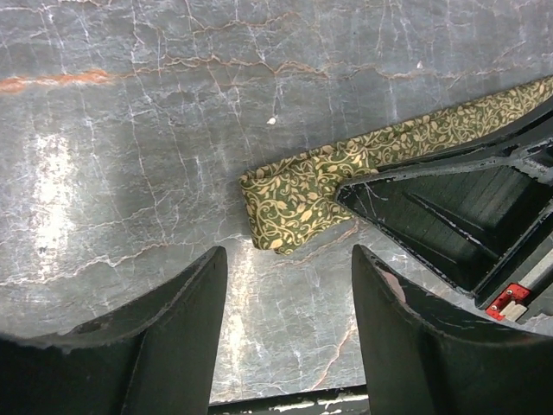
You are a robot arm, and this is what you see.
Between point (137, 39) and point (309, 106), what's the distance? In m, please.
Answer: 0.092 m.
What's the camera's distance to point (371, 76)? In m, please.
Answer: 0.220 m.
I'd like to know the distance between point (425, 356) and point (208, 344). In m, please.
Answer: 0.070 m.
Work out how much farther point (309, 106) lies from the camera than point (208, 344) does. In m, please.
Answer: 0.094 m.
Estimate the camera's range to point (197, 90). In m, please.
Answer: 0.187 m.
